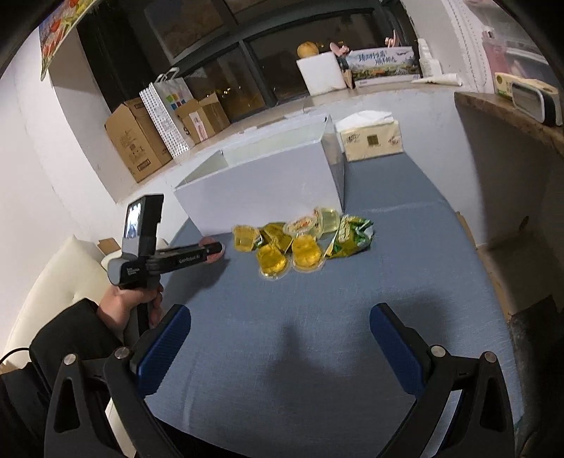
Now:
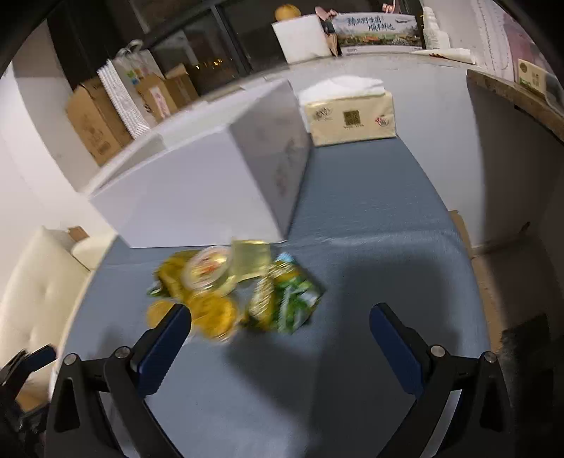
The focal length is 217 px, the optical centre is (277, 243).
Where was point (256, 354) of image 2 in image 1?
[341, 270]
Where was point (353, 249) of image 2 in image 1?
[385, 214]
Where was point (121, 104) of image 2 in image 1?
[161, 125]
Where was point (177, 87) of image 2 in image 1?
[212, 113]
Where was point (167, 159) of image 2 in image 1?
[275, 157]
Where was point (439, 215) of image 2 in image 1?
[434, 193]
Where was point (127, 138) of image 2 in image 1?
[167, 157]
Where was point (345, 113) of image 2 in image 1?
[368, 137]
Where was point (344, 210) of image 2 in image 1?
[376, 196]
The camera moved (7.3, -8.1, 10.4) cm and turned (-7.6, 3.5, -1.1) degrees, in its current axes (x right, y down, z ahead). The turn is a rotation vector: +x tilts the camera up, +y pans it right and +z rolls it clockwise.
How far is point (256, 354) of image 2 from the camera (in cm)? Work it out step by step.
Same point in image 1: (341, 270)
Lens distortion: too large to triangulate
Depth ≈ 14.4 cm
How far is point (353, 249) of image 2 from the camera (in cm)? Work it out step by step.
Same point in image 1: (385, 214)
Lens distortion: too large to triangulate
Depth ≈ 17.6 cm
